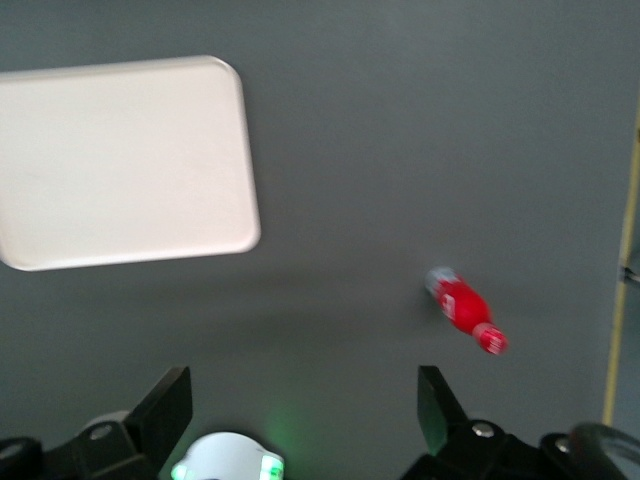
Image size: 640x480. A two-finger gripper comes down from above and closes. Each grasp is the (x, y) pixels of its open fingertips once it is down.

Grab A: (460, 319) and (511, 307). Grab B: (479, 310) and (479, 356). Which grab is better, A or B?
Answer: B

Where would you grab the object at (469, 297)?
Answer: [[469, 346], [498, 317]]

